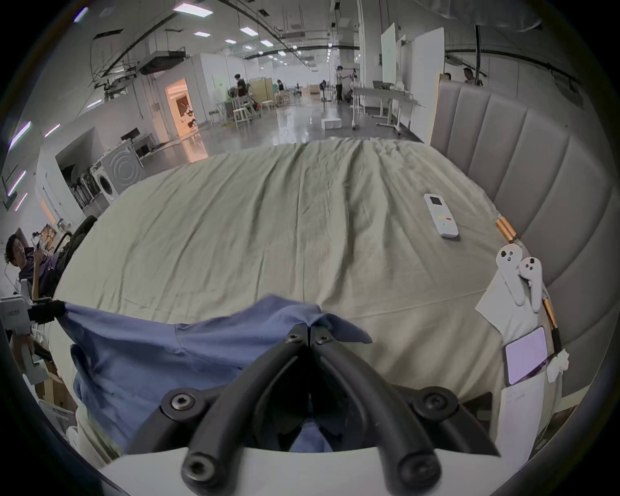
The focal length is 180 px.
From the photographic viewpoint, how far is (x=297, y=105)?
4.807m

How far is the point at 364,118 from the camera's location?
3225mm

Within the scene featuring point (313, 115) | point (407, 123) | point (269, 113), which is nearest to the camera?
point (407, 123)

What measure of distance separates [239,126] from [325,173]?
15.220 feet

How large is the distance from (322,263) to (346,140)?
0.663 m

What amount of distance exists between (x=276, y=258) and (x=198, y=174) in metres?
0.613

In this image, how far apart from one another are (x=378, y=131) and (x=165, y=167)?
13.582ft

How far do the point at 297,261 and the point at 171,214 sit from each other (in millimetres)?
444

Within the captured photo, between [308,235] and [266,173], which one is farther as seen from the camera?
[266,173]

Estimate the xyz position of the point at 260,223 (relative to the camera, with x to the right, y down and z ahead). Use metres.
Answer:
(-0.107, -0.052, 0.379)

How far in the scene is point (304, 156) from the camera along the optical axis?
0.603 meters

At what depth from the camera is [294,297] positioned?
26.7 cm

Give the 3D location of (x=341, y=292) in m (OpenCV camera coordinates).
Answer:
(0.047, 0.066, 0.265)

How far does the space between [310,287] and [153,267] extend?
36.6 cm

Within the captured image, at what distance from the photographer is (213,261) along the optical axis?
321mm

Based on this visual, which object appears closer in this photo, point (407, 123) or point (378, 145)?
point (378, 145)

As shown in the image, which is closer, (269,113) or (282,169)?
(282,169)

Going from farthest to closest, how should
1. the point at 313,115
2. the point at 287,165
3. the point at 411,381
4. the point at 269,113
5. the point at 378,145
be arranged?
the point at 269,113 > the point at 313,115 > the point at 378,145 > the point at 287,165 > the point at 411,381

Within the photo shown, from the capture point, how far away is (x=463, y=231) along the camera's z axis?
12.57 inches

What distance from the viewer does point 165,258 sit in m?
0.337

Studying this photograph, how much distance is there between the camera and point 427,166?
1.704 ft

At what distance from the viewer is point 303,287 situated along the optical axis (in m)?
0.277

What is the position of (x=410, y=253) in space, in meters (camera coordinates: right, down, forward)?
(0.181, 0.009, 0.298)
